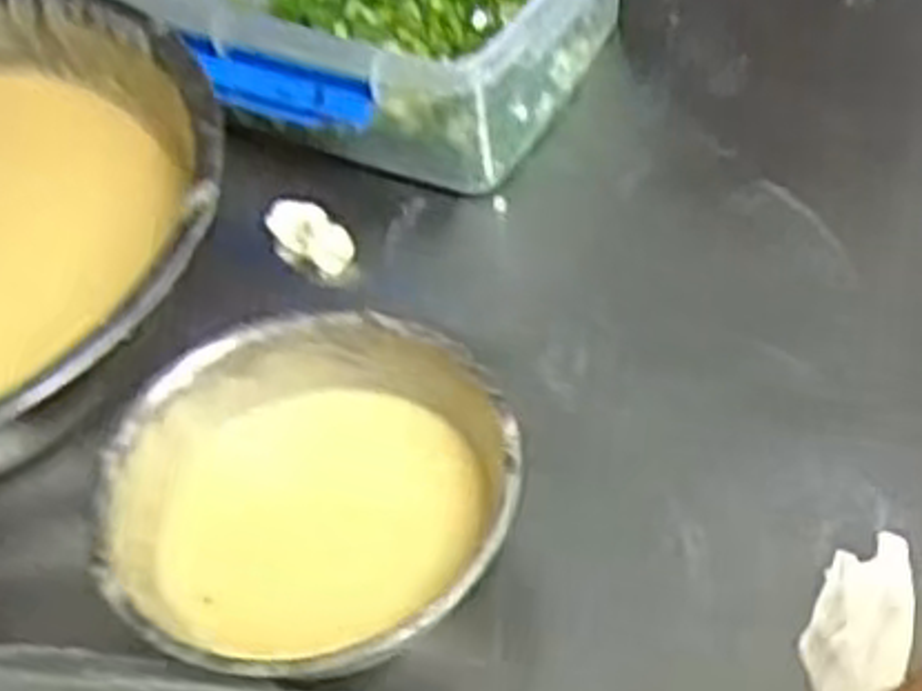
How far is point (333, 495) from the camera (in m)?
0.55
